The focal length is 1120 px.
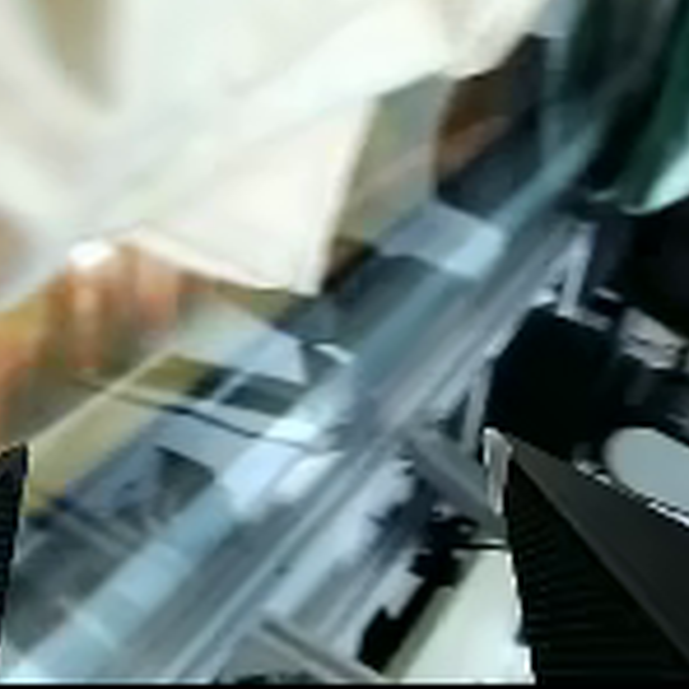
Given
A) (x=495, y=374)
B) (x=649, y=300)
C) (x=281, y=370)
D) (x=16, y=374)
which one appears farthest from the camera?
(x=649, y=300)

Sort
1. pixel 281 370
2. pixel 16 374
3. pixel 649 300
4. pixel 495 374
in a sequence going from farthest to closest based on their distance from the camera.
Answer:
pixel 649 300
pixel 495 374
pixel 281 370
pixel 16 374

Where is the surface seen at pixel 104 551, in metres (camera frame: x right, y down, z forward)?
(-0.094, 0.082, 0.436)

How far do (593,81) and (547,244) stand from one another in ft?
0.424

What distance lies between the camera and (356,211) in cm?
55.7

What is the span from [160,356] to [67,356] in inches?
2.44

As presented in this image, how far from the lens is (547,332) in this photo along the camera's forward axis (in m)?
0.811

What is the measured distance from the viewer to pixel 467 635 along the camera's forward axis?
2.985 ft

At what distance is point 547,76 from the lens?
758 mm

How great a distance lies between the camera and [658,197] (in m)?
0.987

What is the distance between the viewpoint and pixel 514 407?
2.654 feet

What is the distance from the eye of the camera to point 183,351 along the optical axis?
1.485 feet

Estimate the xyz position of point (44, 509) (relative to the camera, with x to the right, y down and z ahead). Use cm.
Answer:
(-11.0, 6.1, 40.5)

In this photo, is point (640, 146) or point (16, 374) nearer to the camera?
point (16, 374)

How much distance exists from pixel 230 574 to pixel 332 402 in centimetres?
10.1

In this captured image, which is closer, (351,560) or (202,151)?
(202,151)

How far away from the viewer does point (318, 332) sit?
0.561m

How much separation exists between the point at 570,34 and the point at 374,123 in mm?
290

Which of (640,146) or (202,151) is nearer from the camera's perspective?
(202,151)

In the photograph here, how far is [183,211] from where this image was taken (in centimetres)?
40.0

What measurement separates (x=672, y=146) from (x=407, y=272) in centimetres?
41.1

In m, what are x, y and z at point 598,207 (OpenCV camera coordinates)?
(0.229, -0.125, 1.032)

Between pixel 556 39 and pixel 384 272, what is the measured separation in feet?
0.783
